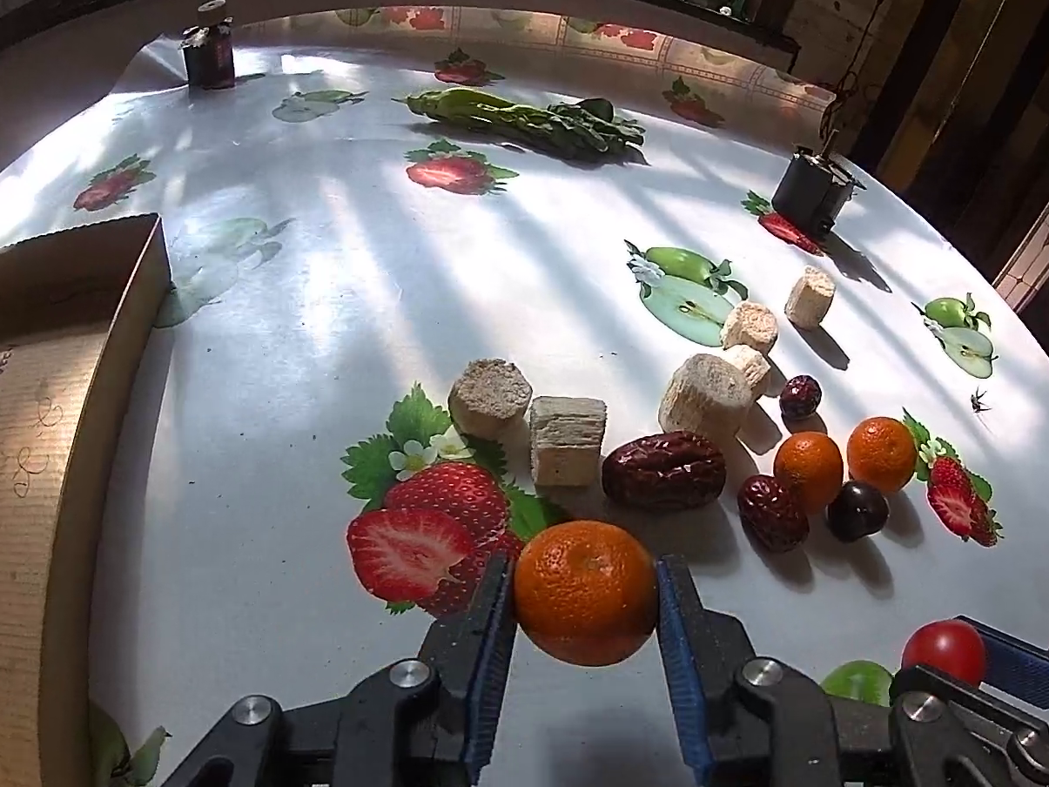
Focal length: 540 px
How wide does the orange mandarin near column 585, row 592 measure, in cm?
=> roughly 3.1 centimetres
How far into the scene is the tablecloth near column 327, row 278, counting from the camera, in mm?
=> roughly 222 millimetres
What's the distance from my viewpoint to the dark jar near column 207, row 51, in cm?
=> roughly 34.0 centimetres
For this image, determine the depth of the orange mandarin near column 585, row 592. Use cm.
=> roughly 10.8 centimetres
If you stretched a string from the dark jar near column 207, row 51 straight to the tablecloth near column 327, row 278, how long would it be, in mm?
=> roughly 434 millimetres
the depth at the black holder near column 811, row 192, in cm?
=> roughly 37.7 centimetres
